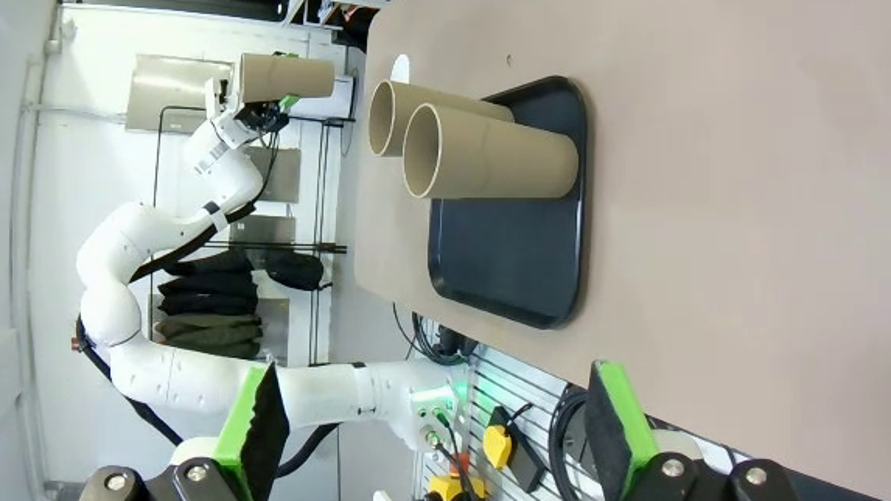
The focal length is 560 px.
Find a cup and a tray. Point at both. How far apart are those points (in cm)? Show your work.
Cup: pixel (461, 156), depth: about 47.9 cm
Tray: pixel (506, 257), depth: about 65.8 cm
Offset in the image plane: about 11.8 cm
Depth offset = 65.8 - 47.9 = 17.9 cm
Distance = sqrt(offset in the image plane^2 + depth offset^2) = sqrt(11.8^2 + 17.9^2) = 21.4 cm
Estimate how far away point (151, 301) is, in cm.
393.3
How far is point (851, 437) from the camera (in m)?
0.261
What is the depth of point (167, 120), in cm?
392.0
